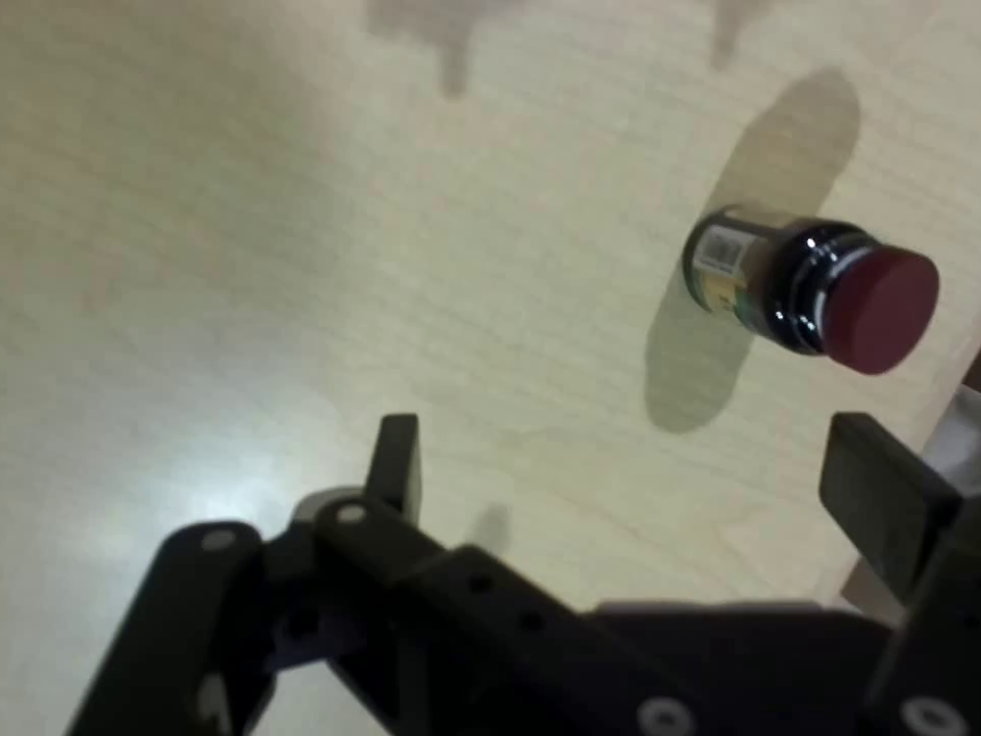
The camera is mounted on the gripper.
(1) I'm about to grab the dark bottle. How wide is it?
Solution: 4.4 cm
(2) I'd like the real length of the dark bottle, please.
Solution: 9.6 cm
(3) Work out how far the dark bottle is from the camera's viewpoint.
Solution: 23.5 cm
